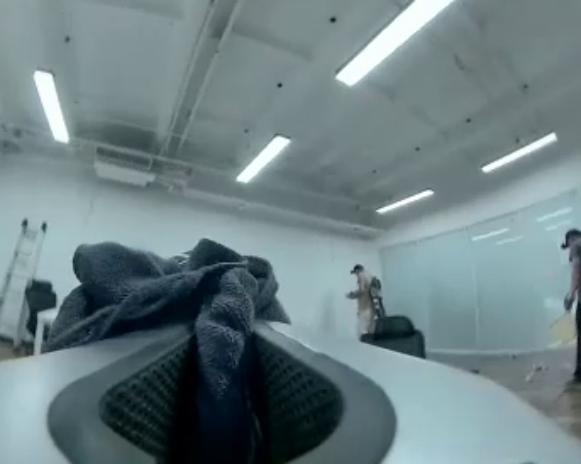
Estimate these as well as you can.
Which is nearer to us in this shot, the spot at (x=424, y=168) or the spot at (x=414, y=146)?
spot at (x=414, y=146)
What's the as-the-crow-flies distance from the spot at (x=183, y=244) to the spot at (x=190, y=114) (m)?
2.26
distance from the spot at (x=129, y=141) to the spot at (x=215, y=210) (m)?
2.02
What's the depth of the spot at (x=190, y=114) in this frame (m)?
3.03
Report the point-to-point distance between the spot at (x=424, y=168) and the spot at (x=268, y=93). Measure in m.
3.87
